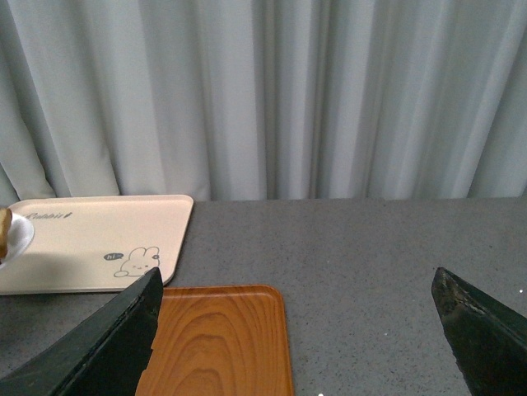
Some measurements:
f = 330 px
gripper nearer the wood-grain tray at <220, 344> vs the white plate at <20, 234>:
the wood-grain tray
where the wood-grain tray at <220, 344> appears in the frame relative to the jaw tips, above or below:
below
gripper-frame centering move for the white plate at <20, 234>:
left: 31.3 cm / down: 16.9 cm
